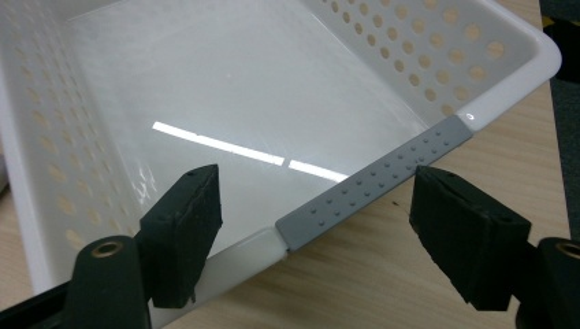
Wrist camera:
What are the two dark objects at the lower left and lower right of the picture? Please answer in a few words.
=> Black gripper fingers
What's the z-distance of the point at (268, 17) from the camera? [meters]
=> 0.262 m.
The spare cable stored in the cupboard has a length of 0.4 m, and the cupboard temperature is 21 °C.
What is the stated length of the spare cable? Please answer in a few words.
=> 0.4 m
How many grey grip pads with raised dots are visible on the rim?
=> There is one grey grip pad visible on the rim.
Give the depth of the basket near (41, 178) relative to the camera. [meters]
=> 0.093 m.
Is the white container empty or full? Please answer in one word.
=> Empty
